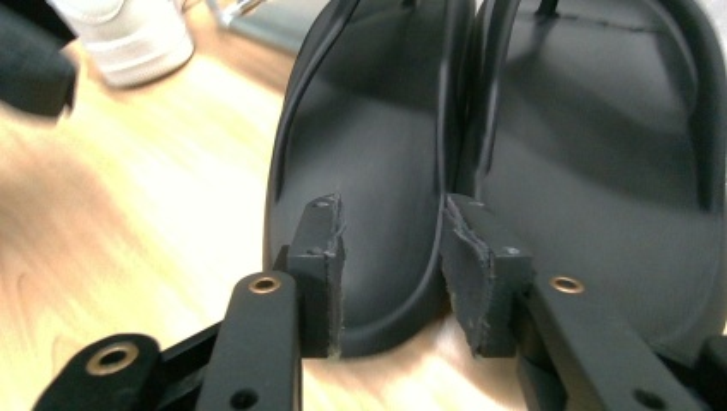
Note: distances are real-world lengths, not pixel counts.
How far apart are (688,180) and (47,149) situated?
397 millimetres

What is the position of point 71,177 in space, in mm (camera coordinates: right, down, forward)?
(-207, -20, 263)

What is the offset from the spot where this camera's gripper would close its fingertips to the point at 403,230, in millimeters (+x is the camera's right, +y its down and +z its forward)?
(9, 4, 46)

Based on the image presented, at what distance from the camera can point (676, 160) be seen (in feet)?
0.48

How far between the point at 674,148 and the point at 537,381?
14.1 cm

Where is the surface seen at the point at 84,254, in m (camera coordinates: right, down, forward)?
(-0.165, 0.029, 0.219)

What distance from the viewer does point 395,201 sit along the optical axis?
0.17m

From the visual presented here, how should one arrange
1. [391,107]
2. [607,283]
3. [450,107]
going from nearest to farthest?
[607,283] → [450,107] → [391,107]

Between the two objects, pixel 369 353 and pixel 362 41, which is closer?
pixel 369 353

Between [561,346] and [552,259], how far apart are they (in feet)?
0.19

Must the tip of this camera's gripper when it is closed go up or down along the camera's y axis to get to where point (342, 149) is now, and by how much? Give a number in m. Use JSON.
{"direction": "up", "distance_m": 0.035}

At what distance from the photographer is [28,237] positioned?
0.24 meters

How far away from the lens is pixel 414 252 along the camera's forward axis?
0.15 m

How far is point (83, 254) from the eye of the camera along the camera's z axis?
0.719ft

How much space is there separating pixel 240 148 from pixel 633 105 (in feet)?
0.73

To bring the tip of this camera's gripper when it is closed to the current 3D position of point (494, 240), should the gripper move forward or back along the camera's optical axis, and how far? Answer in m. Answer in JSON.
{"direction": "back", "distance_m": 0.033}

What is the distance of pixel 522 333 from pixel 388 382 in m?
0.10

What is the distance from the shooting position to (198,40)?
346 millimetres

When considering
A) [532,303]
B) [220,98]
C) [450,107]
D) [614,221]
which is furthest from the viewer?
[220,98]

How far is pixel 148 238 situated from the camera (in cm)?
21.8

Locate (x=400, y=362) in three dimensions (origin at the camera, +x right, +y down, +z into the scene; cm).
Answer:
(1.6, 6.6, 15.6)

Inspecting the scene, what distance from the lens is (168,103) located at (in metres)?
0.29

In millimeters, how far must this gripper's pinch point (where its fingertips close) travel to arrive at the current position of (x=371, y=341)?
53

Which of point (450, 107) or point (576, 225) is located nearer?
point (576, 225)

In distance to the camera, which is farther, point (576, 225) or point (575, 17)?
point (575, 17)

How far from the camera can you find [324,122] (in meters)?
0.20

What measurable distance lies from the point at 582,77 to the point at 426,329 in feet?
0.49
